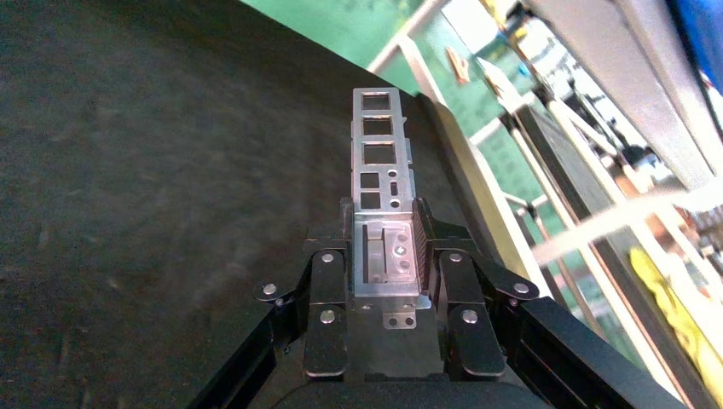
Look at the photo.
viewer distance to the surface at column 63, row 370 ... 4.9 in
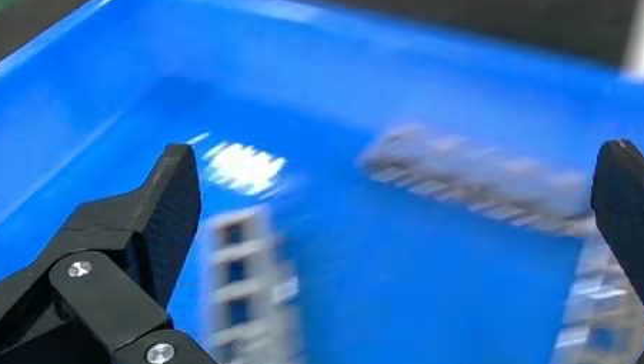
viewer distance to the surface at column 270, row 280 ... 10.9 in
